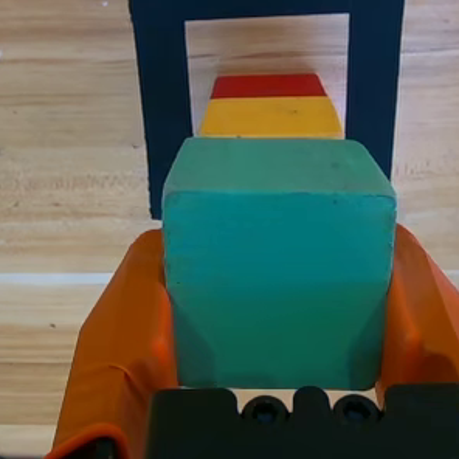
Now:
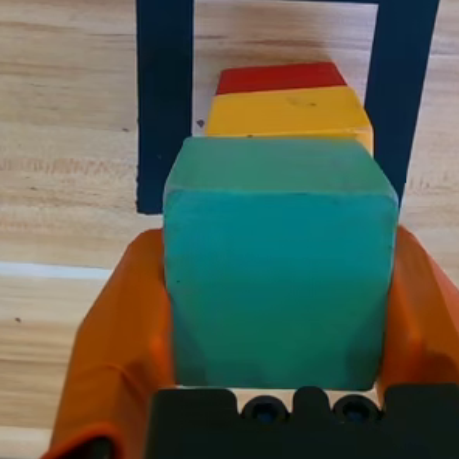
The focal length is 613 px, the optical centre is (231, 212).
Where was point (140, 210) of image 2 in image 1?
[154, 216]
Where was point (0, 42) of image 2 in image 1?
[18, 77]
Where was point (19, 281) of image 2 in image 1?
[50, 289]
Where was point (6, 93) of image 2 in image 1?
[27, 122]
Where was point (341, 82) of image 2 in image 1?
[319, 87]
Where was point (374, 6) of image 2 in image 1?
[346, 16]
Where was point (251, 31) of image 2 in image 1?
[238, 48]
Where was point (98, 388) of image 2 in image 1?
on the gripper
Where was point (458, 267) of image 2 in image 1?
[448, 245]
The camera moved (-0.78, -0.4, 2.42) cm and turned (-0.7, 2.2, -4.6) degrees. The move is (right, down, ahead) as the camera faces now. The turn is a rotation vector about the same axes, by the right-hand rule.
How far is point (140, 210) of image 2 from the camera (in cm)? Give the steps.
Same point in image 1: (154, 216)
Lens distortion: small
With the camera's turn undone = (154, 216) rotated by (0.7, -2.2, 4.6) degrees = (130, 201)
Disparity in x = 130 − 140 = -10 px
Pixels from centre = 130 − 231 = -101 px
Depth = (focal length × move right − pixels from centre × move ahead) ÷ disparity = (613 × (-0.78) − (-101) × 2.42) ÷ (-10) = (-478.14 − (-244.42)) ÷ (-10) = -233.72 ÷ (-10) = 23.4 cm
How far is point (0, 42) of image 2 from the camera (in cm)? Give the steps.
Same point in image 1: (18, 77)
Lens distortion: small
With the camera's turn undone = (18, 77) rotated by (0.7, -2.2, 4.6) degrees = (3, 49)
Disparity in y = 49 − 42 = 7 px, too small to triangulate
Estimated depth ≈ 21.7 cm
